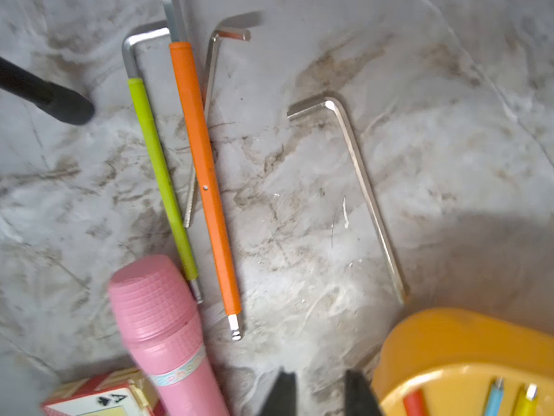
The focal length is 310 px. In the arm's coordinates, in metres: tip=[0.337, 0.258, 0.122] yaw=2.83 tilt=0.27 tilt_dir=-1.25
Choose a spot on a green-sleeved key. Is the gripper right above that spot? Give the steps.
Green-sleeved key: at (158, 162)
Where the gripper would land: (352, 249)
Offset right in the image ≈ -0.119 m
Offset up in the image ≈ 0.051 m
Image right, in the arm's axes = (cos(yaw), sin(yaw)) = (cos(2.83), sin(2.83)) = (-0.952, 0.307)
Image up, in the arm's axes = (-sin(yaw), cos(yaw)) = (-0.307, -0.952)
Move = offset right × image right + offset up × image up = -0.119 × (-0.952, 0.307) + 0.051 × (-0.307, -0.952) = (0.098, -0.085) m
New position = tip + move = (0.337, 0.258) + (0.098, -0.085) = (0.435, 0.173) m
Distance to move = √(0.098² + (-0.085)²) = 0.130 m
Lined up (within 0.02 m)? 0.130 ≥ 0.02, so no
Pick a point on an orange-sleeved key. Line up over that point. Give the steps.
Orange-sleeved key: at (203, 162)
Where the gripper would land: (352, 249)
Offset right in the image ≈ -0.087 m
Offset up in the image ≈ 0.052 m
Image right, in the arm's axes = (cos(yaw), sin(yaw)) = (cos(2.83), sin(2.83)) = (-0.952, 0.307)
Image up, in the arm's axes = (-sin(yaw), cos(yaw)) = (-0.307, -0.952)
Move = offset right × image right + offset up × image up = -0.087 × (-0.952, 0.307) + 0.052 × (-0.307, -0.952) = (0.067, -0.076) m
New position = tip + move = (0.337, 0.258) + (0.067, -0.076) = (0.404, 0.182) m
Distance to move = √(0.067² + (-0.076)²) = 0.101 m
Lined up to begin with (within 0.02 m)? 0.101 ≥ 0.02, so no
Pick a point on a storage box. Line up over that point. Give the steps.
Storage box: at (438, 348)
Where the gripper would land: (352, 249)
Offset right in the image ≈ 0.047 m
Offset up in the image ≈ -0.027 m
Image right, in the arm's axes = (cos(yaw), sin(yaw)) = (cos(2.83), sin(2.83)) = (-0.952, 0.307)
Image up, in the arm's axes = (-sin(yaw), cos(yaw)) = (-0.307, -0.952)
Move = offset right × image right + offset up × image up = 0.047 × (-0.952, 0.307) + (-0.027) × (-0.307, -0.952) = (-0.036, 0.040) m
New position = tip + move = (0.337, 0.258) + (-0.036, 0.040) = (0.301, 0.298) m
Distance to move = √((-0.036)² + 0.040²) = 0.054 m
Lined up to begin with (within 0.02 m)? 0.054 ≥ 0.02, so no
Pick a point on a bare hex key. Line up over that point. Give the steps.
Bare hex key: at (364, 191)
Where the gripper would land: (352, 249)
Offset right in the image ≈ 0.007 m
Offset up in the image ≈ 0.036 m
Image right, in the arm's axes = (cos(yaw), sin(yaw)) = (cos(2.83), sin(2.83)) = (-0.952, 0.307)
Image up, in the arm's axes = (-sin(yaw), cos(yaw)) = (-0.307, -0.952)
Move = offset right × image right + offset up × image up = 0.007 × (-0.952, 0.307) + 0.036 × (-0.307, -0.952) = (-0.018, -0.032) m
New position = tip + move = (0.337, 0.258) + (-0.018, -0.032) = (0.319, 0.226) m
Distance to move = √((-0.018)² + (-0.032)²) = 0.037 m
Lined up to begin with (within 0.02 m)? 0.037 ≥ 0.02, so no
